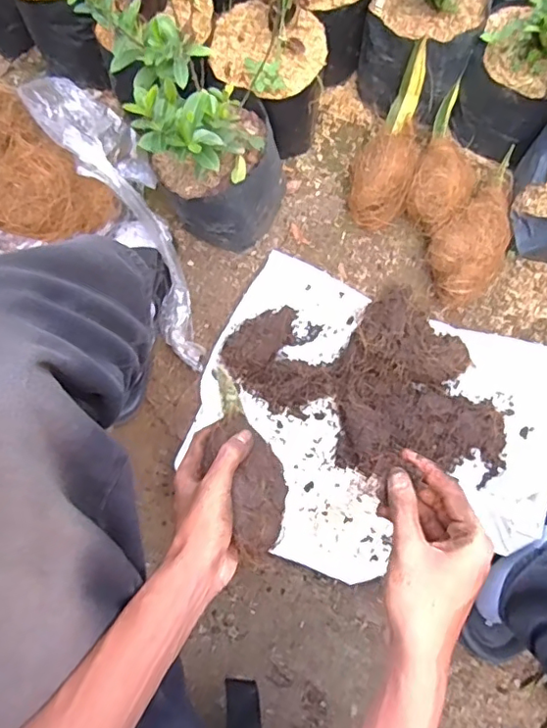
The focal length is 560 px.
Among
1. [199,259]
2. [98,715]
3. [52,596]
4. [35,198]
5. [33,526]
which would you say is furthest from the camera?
[199,259]

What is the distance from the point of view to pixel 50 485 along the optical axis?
0.937 feet

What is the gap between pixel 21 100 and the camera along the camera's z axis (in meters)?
0.639

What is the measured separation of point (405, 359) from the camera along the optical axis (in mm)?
692

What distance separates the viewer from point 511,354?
74.0 centimetres

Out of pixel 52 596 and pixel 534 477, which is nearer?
pixel 52 596

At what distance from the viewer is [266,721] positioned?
0.653 m

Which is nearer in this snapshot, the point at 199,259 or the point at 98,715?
the point at 98,715

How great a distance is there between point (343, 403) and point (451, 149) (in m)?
0.382

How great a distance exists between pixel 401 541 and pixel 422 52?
590 millimetres

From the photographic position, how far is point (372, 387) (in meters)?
0.721

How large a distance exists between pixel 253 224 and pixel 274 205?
0.043m

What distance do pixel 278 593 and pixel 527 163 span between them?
2.040 feet

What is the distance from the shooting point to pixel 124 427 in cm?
72.0

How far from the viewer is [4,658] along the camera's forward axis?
0.307 metres

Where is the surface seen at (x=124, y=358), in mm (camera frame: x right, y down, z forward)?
(-110, -5, 409)

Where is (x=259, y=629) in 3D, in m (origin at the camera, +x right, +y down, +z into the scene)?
(-0.017, 0.310, 0.677)

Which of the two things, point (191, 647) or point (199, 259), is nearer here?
point (191, 647)

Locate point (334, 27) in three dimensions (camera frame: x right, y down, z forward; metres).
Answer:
(0.082, -0.452, 0.723)

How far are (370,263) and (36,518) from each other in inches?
23.78

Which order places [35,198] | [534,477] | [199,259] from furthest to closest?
1. [199,259]
2. [534,477]
3. [35,198]

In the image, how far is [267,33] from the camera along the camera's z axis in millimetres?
662

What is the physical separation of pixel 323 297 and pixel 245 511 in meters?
0.385
